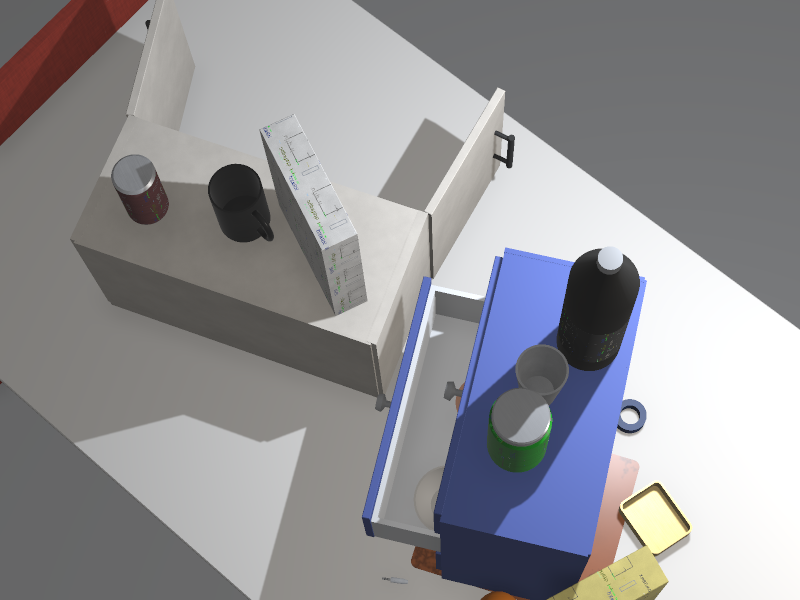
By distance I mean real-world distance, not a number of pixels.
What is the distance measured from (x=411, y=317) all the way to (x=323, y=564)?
1.416ft

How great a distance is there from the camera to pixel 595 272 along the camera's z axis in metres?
1.84

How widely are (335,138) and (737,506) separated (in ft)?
3.08

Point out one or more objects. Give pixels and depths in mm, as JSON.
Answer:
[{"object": "jar", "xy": [518, 430], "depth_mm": 1919}, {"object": "tray", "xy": [655, 518], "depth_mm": 2465}]

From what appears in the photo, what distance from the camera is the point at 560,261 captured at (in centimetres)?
214.9

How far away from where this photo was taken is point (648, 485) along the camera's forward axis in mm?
2459

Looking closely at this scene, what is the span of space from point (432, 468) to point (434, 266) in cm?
38.7

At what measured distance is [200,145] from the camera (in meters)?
2.41

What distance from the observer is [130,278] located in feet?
7.97

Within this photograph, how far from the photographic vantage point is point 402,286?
7.707 feet

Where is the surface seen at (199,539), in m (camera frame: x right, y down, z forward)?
(-0.325, 0.388, 2.481)

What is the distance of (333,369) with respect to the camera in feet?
8.17

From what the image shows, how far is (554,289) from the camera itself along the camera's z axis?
2.14m

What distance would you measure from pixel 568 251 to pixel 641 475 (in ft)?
1.34

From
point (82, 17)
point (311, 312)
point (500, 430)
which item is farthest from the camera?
point (82, 17)

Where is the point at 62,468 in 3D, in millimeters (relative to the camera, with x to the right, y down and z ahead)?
(-726, 363, 3292)

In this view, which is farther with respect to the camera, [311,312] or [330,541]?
[330,541]

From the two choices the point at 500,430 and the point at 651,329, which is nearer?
the point at 500,430
